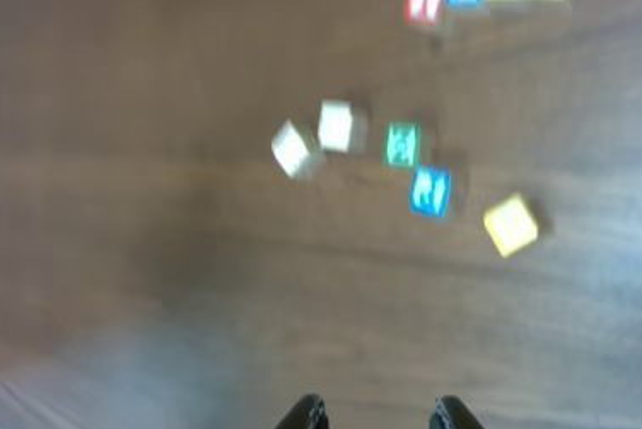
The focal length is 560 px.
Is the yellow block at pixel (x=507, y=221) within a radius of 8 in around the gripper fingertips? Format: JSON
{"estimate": false}
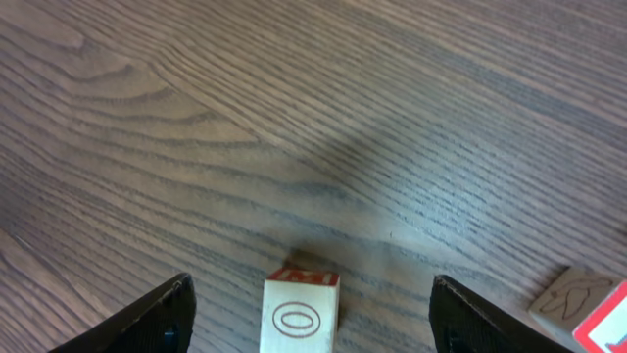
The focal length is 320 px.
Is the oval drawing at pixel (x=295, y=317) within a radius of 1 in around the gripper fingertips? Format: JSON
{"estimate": false}
